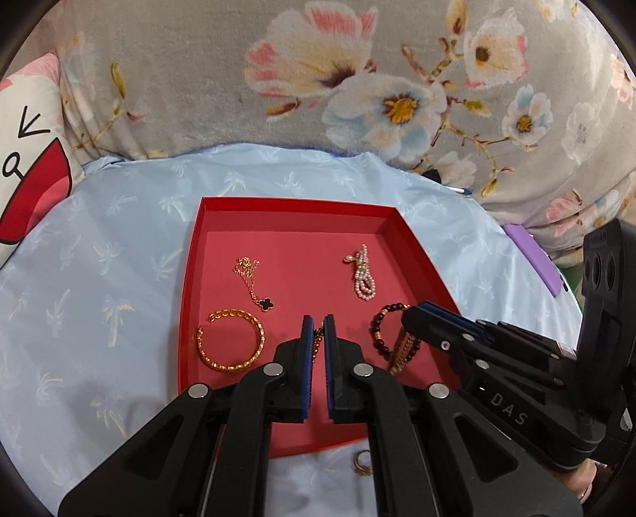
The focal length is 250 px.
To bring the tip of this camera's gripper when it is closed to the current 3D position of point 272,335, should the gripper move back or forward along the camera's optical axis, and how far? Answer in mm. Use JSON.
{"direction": "forward", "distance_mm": 73}

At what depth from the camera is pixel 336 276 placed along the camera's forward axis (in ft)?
0.880

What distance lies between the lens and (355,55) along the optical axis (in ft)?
0.866

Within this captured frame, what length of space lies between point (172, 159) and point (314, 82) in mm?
260

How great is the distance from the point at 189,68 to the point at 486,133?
55.4 cm

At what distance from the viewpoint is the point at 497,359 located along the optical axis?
0.282ft

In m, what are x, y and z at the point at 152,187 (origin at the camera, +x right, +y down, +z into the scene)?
(-0.234, -0.100, 0.277)

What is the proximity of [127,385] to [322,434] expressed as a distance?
16.4 centimetres

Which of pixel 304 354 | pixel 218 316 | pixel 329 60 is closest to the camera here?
pixel 304 354

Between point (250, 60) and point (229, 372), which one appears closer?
point (229, 372)

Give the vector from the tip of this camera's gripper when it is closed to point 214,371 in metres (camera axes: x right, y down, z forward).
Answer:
(-0.082, 0.055, 0.037)

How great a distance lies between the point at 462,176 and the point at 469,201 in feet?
0.261

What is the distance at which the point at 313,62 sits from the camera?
27.2 cm

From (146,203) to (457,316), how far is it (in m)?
0.356

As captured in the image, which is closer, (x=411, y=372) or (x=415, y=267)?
(x=411, y=372)

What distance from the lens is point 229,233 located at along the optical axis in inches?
10.80

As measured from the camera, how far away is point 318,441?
0.149 meters

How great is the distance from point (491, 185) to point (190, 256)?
2.132ft

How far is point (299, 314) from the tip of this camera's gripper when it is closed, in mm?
98

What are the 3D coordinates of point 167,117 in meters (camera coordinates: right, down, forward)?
(-0.246, -0.231, 0.296)

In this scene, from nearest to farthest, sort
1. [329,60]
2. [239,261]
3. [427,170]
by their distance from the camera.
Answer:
[239,261]
[329,60]
[427,170]

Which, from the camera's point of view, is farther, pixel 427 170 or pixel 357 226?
pixel 427 170

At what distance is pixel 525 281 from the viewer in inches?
14.92

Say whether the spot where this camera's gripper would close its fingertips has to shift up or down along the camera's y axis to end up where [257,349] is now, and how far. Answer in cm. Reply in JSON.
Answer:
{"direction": "down", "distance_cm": 4.1}

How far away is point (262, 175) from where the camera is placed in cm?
33.7

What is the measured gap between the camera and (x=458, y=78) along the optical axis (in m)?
0.279

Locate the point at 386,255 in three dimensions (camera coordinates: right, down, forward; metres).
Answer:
(0.089, -0.004, 0.312)
